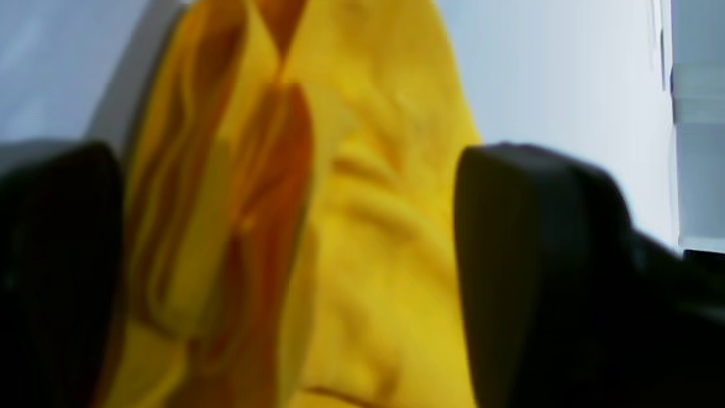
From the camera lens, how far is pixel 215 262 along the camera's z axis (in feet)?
0.407

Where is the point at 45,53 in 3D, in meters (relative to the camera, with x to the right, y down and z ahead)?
(-0.048, -0.023, 0.098)

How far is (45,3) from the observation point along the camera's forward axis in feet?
0.318

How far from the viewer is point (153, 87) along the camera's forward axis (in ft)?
0.384

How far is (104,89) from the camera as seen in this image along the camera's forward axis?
10.8 centimetres

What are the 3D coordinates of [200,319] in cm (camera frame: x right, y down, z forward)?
(-3.0, 2.2, 12.2)

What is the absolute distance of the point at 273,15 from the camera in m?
0.139

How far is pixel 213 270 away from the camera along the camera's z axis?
124 millimetres

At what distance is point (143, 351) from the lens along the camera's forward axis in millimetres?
116

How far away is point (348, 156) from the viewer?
0.495 ft

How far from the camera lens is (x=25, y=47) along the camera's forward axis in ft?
0.310
